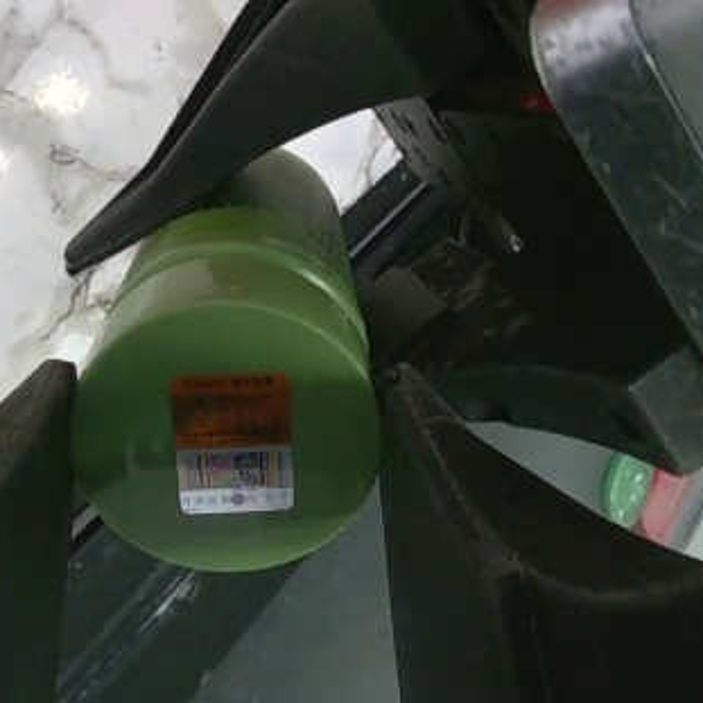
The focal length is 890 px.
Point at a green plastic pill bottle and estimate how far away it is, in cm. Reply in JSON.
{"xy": [224, 421], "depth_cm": 13.5}
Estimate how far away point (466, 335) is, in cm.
17.2
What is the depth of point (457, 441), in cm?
10.4
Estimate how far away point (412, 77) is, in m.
0.117
